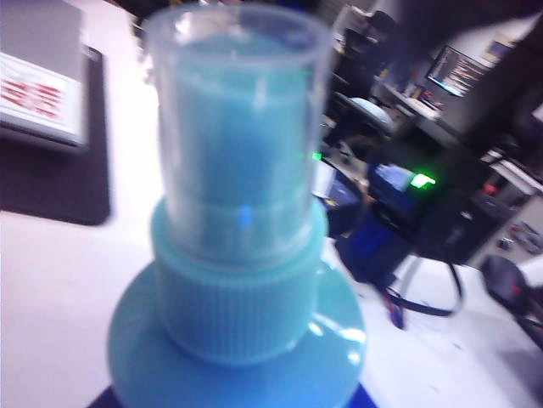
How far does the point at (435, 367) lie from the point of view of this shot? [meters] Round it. 0.32 m.
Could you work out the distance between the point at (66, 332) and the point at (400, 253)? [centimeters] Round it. 27 cm.
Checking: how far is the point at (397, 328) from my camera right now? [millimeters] 336 mm.
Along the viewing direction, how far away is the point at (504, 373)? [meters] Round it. 0.37 m.
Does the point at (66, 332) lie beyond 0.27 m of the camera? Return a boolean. False
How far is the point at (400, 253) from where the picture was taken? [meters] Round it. 0.35 m.
